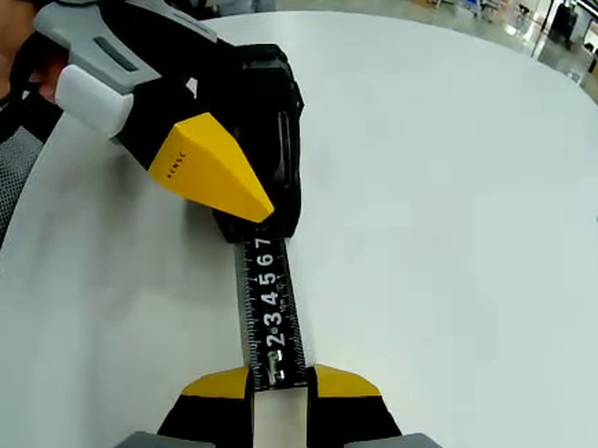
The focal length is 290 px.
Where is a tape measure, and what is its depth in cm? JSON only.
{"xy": [275, 357], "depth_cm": 10.9}
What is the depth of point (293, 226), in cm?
15.1
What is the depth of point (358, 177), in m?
0.189
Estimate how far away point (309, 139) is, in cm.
20.8
